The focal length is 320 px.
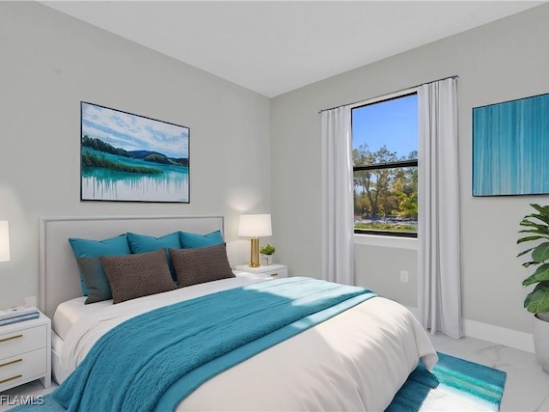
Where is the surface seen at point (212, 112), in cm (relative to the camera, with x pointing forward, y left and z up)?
(386, 73, 112)

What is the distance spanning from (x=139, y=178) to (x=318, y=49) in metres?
2.20

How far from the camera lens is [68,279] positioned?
8.65ft

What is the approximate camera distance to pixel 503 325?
106 inches

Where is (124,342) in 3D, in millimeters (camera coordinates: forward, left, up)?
(1585, 722, -659)

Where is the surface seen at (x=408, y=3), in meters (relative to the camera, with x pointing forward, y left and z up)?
(2.50, -1.06, 1.60)

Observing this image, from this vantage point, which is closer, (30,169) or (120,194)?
(30,169)

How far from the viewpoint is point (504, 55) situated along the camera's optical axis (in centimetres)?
266

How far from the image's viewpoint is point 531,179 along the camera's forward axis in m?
2.49

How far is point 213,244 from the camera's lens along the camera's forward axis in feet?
10.7

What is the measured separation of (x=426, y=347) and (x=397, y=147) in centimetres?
215

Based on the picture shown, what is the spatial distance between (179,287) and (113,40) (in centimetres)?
232

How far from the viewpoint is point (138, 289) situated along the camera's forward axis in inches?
94.2

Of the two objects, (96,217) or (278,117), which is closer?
(96,217)

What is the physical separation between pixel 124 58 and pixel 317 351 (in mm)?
3073

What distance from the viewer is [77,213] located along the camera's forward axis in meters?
2.78

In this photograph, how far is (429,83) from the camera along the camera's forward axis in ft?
10.1

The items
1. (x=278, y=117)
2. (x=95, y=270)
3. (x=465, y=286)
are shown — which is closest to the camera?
(x=95, y=270)

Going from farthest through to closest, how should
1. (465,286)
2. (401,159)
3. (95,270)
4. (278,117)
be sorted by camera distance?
(278,117)
(401,159)
(465,286)
(95,270)

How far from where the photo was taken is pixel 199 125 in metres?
3.72

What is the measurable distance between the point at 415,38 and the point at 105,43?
2857 mm

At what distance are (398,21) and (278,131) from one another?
2118mm

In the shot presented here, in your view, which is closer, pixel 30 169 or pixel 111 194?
pixel 30 169
